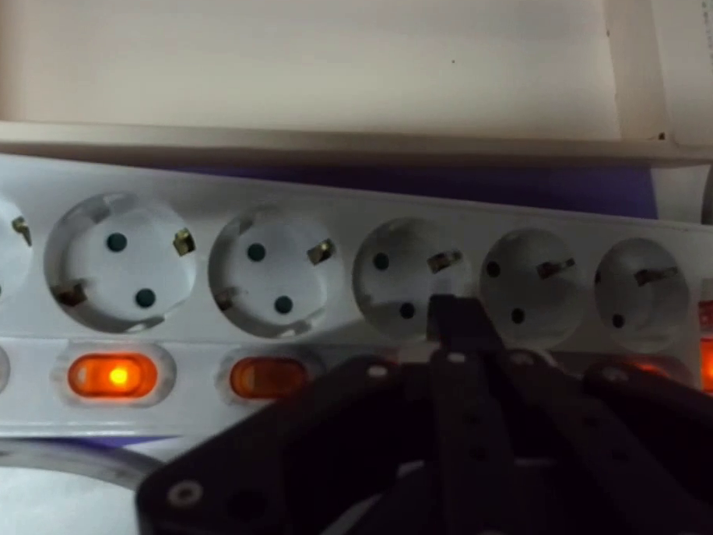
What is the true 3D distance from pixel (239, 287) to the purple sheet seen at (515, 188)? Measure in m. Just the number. 0.125
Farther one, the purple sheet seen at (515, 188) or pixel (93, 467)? purple sheet seen at (515, 188)
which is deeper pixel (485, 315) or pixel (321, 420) pixel (485, 315)
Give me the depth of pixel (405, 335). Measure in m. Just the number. 0.176
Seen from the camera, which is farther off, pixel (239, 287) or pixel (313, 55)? pixel (313, 55)
